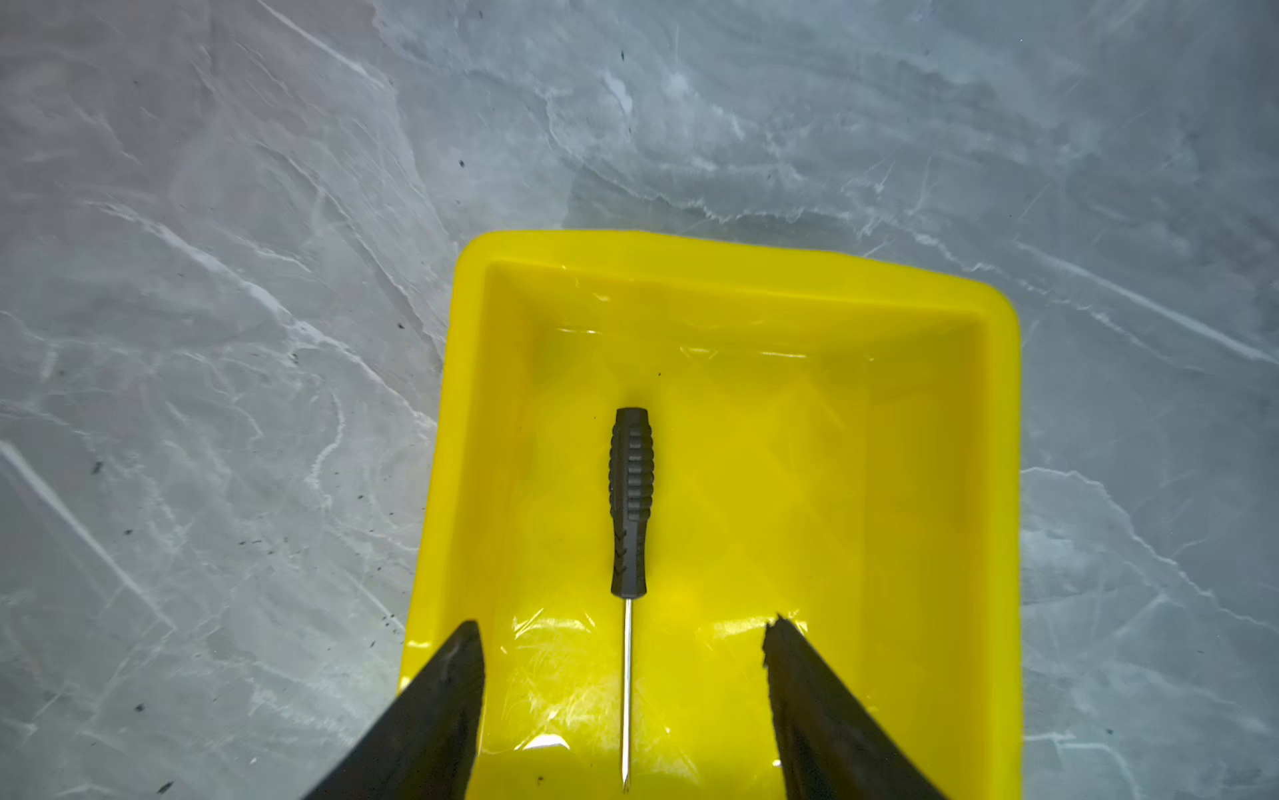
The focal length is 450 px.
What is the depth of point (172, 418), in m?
0.22
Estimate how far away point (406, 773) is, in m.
0.06
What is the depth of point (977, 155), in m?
0.23
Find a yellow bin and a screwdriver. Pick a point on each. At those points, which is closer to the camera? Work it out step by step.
Yellow bin: at (899, 291), depth ≈ 14.2 cm
Screwdriver: at (629, 499), depth ≈ 18.6 cm
Depths: 14.2 < 18.6
Closer to the camera: yellow bin
